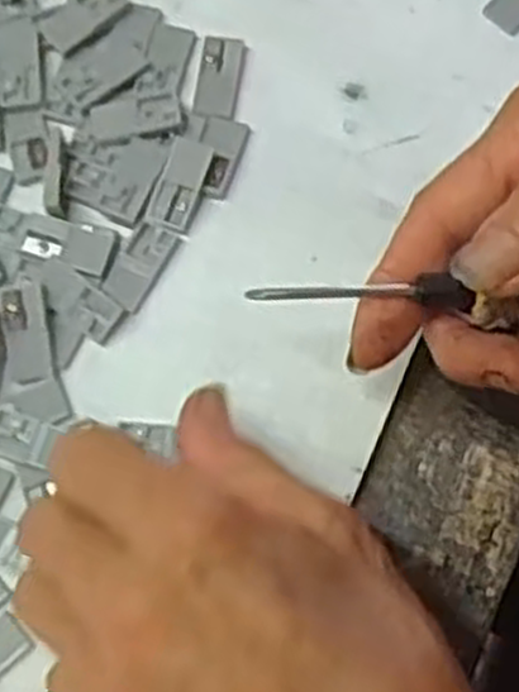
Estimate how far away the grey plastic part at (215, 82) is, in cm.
32.5
